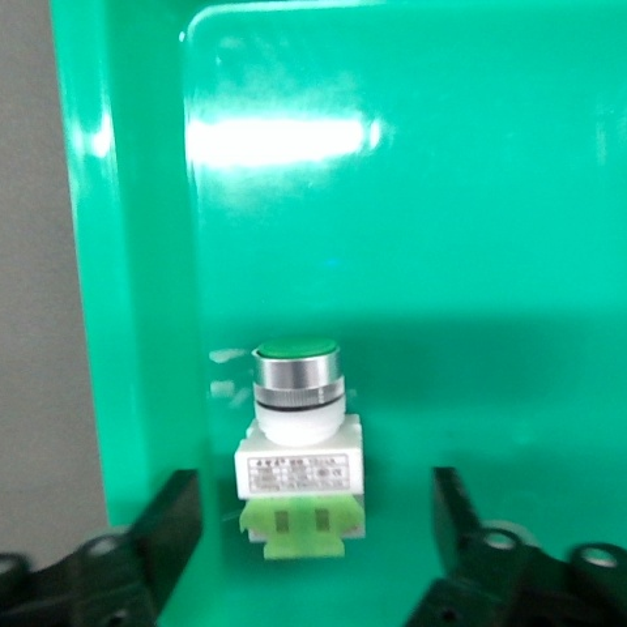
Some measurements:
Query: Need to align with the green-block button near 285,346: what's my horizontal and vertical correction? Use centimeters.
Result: 0.9 centimeters left and 5.4 centimeters up.
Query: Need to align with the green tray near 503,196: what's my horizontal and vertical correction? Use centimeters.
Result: 6.0 centimeters right and 10.1 centimeters up.
